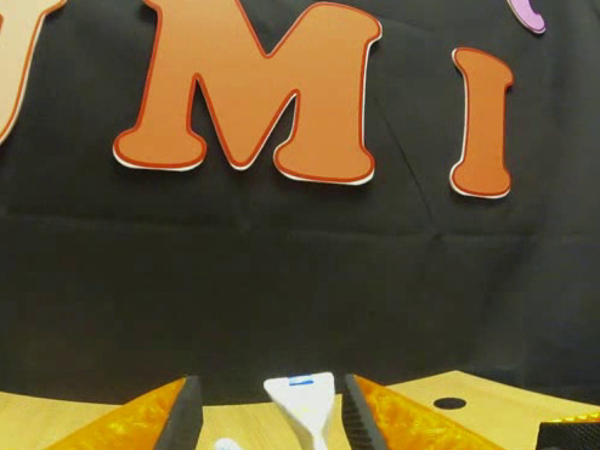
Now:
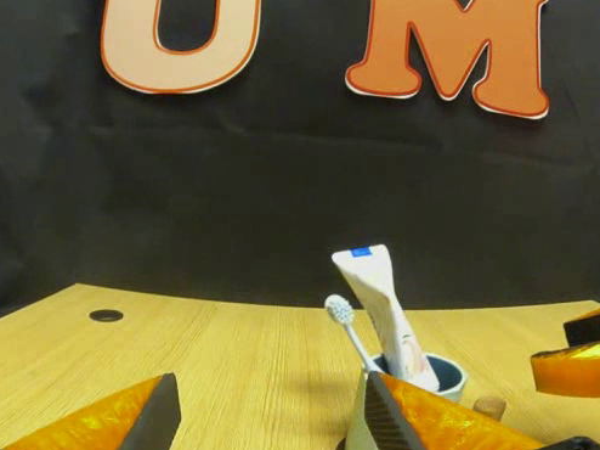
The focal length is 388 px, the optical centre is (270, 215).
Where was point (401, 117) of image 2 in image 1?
[185, 192]
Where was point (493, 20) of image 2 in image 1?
[305, 65]
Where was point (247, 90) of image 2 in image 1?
[9, 165]
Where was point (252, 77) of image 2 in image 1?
[14, 149]
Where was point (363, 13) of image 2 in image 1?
[142, 67]
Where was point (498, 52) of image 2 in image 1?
[308, 106]
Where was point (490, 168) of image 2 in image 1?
[299, 245]
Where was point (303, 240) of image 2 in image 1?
[77, 336]
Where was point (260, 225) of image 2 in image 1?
[29, 318]
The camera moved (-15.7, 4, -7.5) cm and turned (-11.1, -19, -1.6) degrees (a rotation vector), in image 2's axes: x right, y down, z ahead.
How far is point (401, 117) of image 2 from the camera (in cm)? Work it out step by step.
In image 1: (185, 192)
Lens distortion: too large to triangulate
Depth ≈ 57.3 cm
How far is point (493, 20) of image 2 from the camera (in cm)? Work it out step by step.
In image 1: (305, 65)
Lens distortion: too large to triangulate
Depth ≈ 50.6 cm
